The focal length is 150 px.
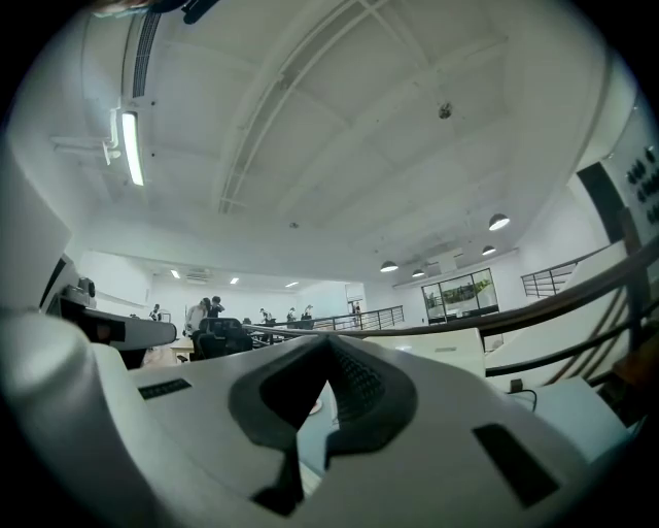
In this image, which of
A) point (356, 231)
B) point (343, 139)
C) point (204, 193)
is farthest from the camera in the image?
point (356, 231)

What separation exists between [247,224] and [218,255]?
0.939 meters

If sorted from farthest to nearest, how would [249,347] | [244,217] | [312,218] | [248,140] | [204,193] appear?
[312,218]
[244,217]
[204,193]
[248,140]
[249,347]

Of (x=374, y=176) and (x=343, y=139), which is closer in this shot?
(x=343, y=139)

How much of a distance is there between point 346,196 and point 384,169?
965 mm

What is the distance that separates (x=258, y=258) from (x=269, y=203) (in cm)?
122.0

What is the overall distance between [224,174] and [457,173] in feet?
14.497

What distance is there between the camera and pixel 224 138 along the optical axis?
1.593m

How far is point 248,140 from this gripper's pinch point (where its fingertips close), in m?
2.602

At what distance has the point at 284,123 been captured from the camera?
66.64 inches

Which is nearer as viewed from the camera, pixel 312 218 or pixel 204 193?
pixel 204 193

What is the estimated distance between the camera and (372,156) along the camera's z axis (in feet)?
7.667

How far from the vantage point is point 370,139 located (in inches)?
80.74

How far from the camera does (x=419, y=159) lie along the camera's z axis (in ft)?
7.653

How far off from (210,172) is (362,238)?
4026mm

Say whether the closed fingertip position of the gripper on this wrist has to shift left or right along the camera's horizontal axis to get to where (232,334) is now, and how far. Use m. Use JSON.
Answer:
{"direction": "left", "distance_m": 0.811}

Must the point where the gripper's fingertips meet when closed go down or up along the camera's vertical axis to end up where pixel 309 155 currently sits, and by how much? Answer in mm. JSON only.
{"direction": "up", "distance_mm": 1807}

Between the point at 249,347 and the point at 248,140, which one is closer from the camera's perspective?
the point at 249,347

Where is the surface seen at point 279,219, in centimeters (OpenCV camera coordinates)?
(-127.1, -105.2, 366.1)

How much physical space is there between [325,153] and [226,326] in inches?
106.60

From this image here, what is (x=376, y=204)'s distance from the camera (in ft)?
11.299

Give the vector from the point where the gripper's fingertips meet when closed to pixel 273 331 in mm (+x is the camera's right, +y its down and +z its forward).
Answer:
(-647, 739, 1509)

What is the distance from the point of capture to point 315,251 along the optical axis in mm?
4082

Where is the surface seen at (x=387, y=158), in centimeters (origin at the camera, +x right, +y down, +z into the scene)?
(100.7, -183.8, 237.5)

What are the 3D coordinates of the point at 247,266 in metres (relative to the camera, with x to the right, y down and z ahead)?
(-1.787, 0.104, 3.094)

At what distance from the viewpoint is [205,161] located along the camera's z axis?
5.968 ft

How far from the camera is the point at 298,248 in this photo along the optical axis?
3.819 meters
